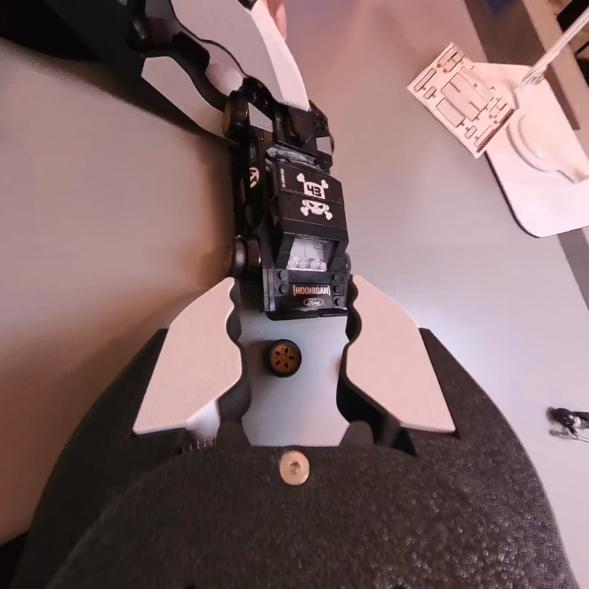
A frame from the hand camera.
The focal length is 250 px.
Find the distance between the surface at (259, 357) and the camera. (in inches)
6.5 inches
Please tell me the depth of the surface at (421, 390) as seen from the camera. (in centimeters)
6.9 centimeters
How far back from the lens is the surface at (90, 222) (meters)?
0.157 meters
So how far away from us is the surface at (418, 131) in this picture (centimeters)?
25.4 centimeters
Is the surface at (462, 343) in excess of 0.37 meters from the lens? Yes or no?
no
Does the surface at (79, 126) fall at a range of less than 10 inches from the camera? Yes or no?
yes
